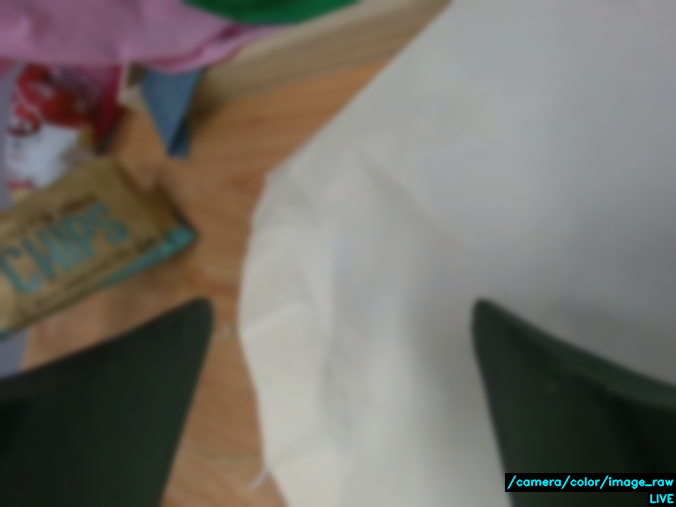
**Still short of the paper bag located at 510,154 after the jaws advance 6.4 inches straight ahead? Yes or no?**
no

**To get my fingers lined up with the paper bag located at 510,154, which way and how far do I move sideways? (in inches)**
right by 2.7

